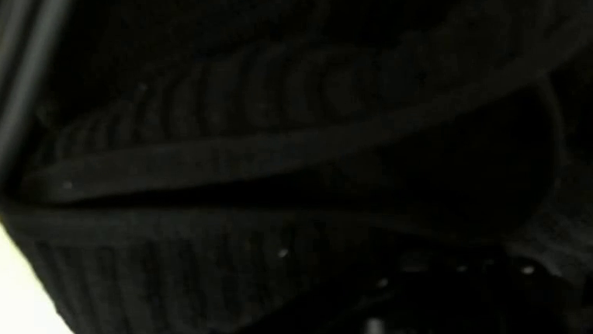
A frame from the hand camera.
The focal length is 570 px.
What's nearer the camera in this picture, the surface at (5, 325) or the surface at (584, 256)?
the surface at (584, 256)
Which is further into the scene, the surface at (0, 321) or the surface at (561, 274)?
the surface at (0, 321)
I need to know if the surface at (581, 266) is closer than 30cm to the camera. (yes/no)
yes
